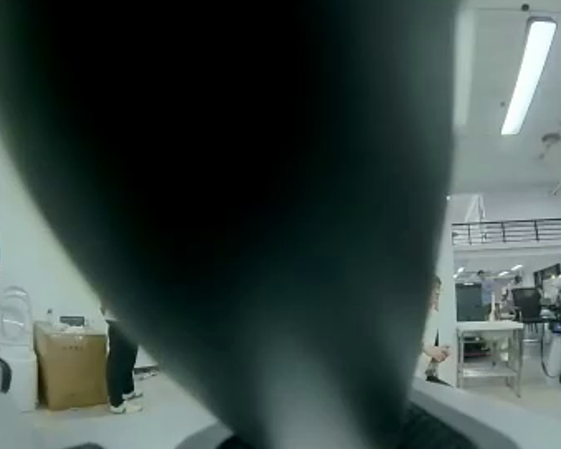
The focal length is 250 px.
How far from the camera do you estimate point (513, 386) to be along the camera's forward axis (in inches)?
65.02

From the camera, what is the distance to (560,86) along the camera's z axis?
49.06 inches

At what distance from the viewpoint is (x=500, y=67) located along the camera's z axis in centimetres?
141.1

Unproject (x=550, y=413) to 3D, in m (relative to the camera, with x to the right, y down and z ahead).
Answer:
(2.201, 1.609, 0.943)

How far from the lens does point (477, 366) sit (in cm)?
197.0

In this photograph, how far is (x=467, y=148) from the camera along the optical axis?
2.484m

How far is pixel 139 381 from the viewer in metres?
2.732

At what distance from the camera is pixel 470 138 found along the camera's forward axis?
231.4cm

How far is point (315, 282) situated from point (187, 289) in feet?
0.096

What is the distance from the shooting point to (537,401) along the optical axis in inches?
47.44

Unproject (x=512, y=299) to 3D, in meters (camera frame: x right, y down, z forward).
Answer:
(3.720, 1.162, 2.819)

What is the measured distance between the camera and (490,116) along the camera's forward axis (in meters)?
1.931

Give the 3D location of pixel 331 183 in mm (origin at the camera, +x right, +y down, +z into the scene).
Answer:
(11, -9, 52)
